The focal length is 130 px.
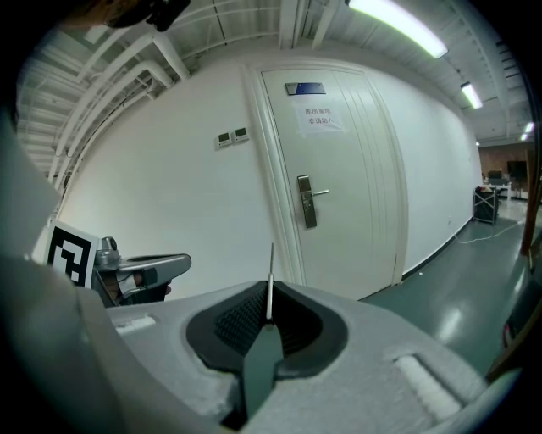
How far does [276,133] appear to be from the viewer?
0.702 meters

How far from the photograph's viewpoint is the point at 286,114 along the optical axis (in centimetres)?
68.1

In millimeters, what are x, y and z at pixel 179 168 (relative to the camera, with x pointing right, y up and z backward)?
(-613, 324, -711)

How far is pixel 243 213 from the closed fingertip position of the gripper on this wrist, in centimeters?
68.7

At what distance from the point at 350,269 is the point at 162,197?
1.476 meters

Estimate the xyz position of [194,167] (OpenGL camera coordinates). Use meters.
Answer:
(-0.499, 0.318, -0.715)

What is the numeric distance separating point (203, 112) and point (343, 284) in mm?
1617

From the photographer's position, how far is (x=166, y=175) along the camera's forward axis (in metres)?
0.714

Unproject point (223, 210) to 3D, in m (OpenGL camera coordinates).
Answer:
(-0.300, 0.040, -0.762)

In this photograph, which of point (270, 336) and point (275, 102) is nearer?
point (275, 102)

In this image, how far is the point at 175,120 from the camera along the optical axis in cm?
65.3

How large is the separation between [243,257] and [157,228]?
697mm

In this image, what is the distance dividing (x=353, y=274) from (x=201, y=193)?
1237 mm

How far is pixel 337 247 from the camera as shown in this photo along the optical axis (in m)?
0.820

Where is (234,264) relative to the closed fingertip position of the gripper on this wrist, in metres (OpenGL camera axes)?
(-0.253, -0.270, -0.712)

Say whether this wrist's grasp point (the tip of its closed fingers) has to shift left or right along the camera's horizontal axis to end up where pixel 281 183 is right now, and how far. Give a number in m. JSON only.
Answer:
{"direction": "right", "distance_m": 0.060}

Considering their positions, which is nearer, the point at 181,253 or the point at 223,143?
the point at 223,143

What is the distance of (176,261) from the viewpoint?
15.3 centimetres

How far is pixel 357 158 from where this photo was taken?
72.7cm

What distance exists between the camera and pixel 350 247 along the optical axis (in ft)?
2.698

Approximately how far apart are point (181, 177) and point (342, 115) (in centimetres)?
116.4

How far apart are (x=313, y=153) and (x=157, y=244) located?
1292mm

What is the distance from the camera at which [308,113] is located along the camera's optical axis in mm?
680

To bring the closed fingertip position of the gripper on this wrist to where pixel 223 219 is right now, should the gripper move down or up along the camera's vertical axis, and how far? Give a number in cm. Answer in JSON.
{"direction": "up", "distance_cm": 4.1}
